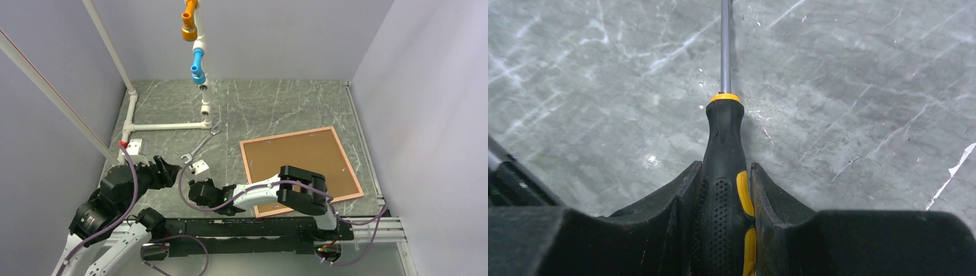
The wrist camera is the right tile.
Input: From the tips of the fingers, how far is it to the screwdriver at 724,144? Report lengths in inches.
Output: My estimate: 1.2 in.
